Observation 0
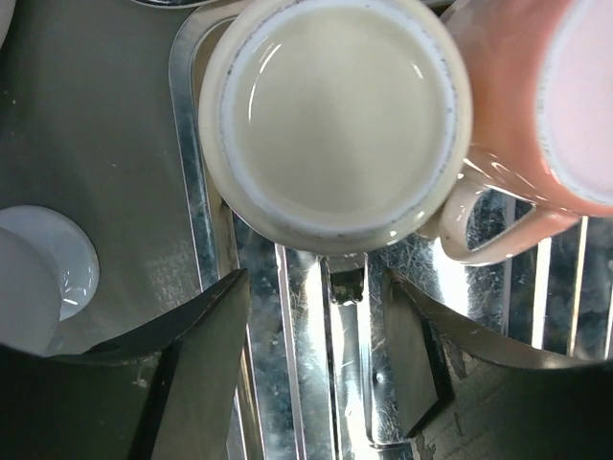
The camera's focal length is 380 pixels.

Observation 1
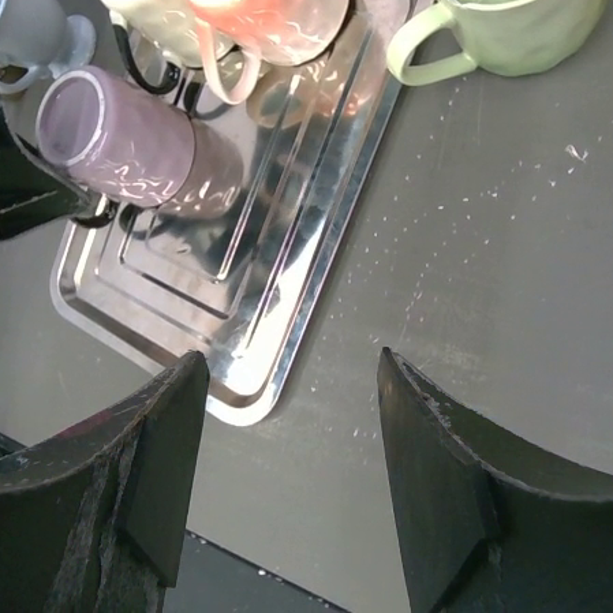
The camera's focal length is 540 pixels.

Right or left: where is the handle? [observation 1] right
